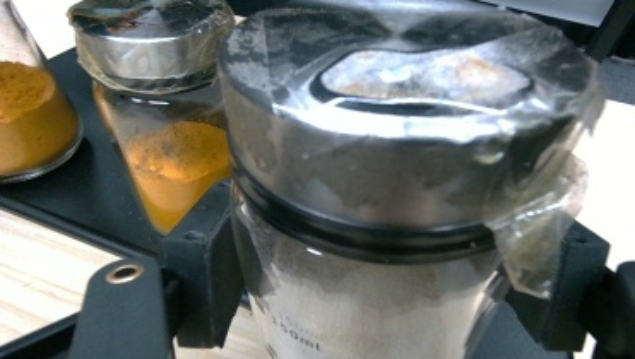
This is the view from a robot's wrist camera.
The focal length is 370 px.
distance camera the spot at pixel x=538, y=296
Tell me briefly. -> The depth is 0.073 metres.
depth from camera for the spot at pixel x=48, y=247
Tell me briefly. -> I'd say 0.199 metres.
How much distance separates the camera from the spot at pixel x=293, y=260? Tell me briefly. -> Around 0.061 metres.
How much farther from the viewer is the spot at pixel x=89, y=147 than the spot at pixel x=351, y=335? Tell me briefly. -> That's about 0.172 metres.
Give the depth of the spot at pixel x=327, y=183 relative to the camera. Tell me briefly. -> 0.051 metres or so.
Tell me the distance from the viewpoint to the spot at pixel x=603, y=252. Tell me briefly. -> The camera is 0.067 metres from the spot at pixel x=603, y=252.
